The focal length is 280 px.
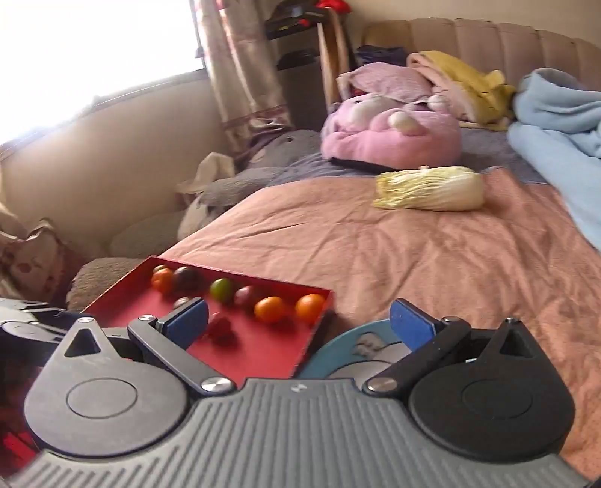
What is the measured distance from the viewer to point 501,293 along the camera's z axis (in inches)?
9.99

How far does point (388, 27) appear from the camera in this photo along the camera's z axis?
1.393 m

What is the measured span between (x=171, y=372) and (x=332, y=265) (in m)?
0.346

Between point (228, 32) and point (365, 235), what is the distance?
4.880 ft

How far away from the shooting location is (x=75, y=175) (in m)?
0.946

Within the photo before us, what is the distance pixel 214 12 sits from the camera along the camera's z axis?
3.809 feet

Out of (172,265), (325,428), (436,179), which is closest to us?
(325,428)

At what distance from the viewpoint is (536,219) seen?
34.7 centimetres

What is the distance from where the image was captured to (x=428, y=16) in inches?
50.88

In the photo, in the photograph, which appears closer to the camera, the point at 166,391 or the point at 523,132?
the point at 166,391

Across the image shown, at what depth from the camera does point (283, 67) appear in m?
1.552

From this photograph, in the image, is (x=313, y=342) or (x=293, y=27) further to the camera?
(x=293, y=27)

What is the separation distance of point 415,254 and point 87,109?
1403mm

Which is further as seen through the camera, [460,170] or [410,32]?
[410,32]

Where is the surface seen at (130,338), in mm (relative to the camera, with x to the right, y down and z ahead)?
(-54, 33, 74)

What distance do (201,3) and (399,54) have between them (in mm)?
1160

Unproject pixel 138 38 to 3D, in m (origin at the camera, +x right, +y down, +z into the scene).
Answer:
(-0.856, -1.051, 1.027)

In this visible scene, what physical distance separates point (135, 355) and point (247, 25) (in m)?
1.758

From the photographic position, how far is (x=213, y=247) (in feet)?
1.708

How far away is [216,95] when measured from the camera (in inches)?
55.17

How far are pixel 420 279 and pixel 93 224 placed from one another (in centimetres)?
132.2

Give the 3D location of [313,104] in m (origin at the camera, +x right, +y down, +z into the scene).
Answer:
(0.090, -0.854, 1.697)

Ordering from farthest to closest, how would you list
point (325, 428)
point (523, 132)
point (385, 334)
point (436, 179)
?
point (523, 132)
point (436, 179)
point (385, 334)
point (325, 428)
